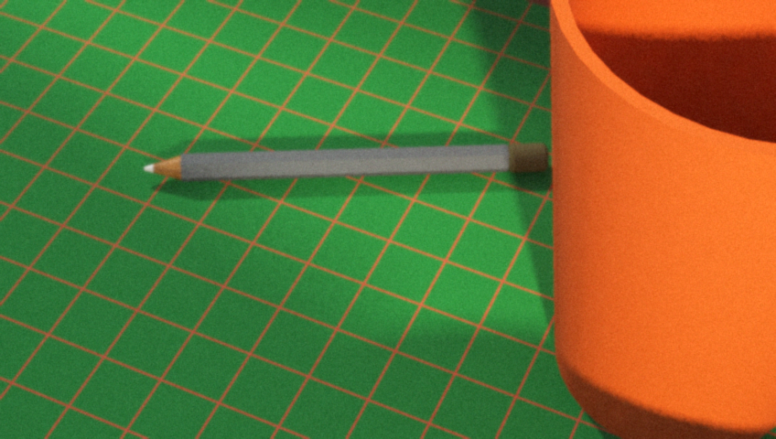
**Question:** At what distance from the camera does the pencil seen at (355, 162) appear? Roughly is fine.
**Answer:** roughly 39 cm

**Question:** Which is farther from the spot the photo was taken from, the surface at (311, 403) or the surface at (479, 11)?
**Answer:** the surface at (479, 11)

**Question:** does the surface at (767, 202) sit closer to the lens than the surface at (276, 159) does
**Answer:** yes

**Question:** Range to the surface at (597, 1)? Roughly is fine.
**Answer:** roughly 31 cm

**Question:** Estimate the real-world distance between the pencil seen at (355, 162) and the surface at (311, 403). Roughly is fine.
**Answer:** roughly 7 cm

